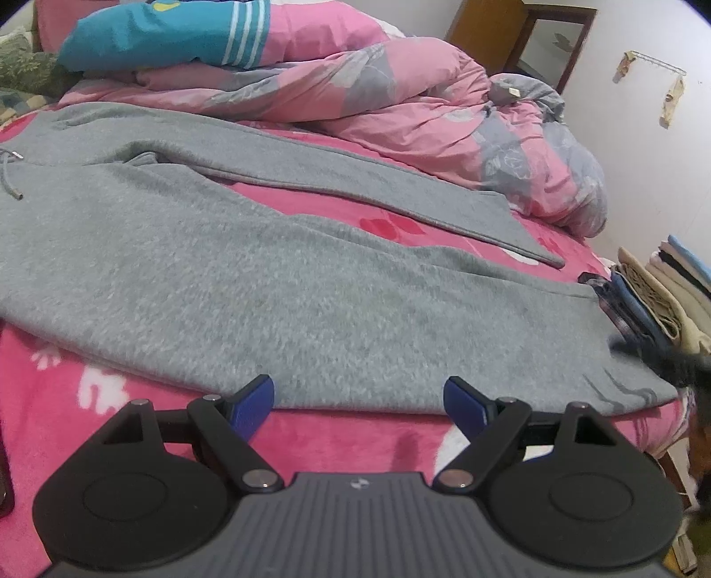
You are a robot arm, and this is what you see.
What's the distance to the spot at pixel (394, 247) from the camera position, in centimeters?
31.3 centimeters

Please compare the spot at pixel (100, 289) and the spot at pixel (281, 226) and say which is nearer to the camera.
the spot at pixel (100, 289)

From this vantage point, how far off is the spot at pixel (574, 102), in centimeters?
158.1 centimeters

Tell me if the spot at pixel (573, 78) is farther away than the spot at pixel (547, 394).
yep

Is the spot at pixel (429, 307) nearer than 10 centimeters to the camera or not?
nope

